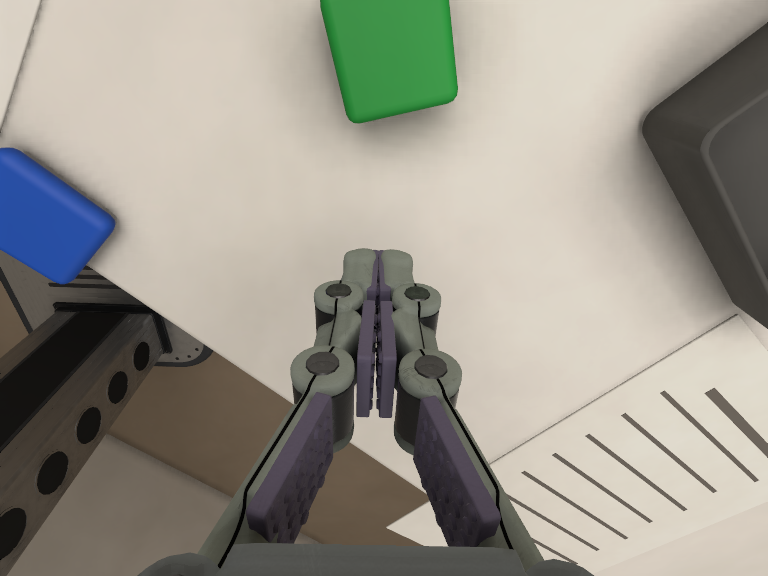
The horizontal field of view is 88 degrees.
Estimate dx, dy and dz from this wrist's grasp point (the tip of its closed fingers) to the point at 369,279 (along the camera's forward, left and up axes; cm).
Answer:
(-1.2, 0.2, 0.6)

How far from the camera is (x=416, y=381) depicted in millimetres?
90

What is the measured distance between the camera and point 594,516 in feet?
1.32

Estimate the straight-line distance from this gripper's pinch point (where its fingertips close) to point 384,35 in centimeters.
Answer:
10.5

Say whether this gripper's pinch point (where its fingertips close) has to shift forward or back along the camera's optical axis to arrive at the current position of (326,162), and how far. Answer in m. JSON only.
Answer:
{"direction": "forward", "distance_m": 0.079}

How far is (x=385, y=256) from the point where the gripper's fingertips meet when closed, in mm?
15

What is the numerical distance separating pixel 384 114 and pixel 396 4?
0.130ft

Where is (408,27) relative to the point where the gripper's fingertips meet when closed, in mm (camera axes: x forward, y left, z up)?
(17, -12, 106)

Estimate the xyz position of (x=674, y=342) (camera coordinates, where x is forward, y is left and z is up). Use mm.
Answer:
(287, -209, -39)

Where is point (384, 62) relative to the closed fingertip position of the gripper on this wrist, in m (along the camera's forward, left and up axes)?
(0.023, -0.003, 0.096)

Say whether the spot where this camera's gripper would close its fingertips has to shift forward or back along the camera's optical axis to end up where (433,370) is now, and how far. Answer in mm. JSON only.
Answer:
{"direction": "back", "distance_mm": 48}

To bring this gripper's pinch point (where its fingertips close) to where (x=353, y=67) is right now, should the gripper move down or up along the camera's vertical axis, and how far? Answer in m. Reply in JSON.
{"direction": "up", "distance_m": 0.094}

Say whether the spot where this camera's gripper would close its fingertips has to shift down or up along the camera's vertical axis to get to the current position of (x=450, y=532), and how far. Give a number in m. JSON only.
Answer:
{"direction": "down", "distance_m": 0.044}

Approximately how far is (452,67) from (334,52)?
1.92 inches

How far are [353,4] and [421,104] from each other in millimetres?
45

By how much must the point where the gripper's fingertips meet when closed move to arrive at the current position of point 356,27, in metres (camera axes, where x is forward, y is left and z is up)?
(0.017, 0.008, 0.106)

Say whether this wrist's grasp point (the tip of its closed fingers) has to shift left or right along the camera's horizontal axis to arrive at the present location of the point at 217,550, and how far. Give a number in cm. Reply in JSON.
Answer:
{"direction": "left", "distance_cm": 2.5}

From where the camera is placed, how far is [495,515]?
66mm

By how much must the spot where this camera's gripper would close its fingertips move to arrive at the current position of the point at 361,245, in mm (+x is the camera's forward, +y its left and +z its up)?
(105, 11, 30)

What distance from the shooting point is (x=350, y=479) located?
1604 mm
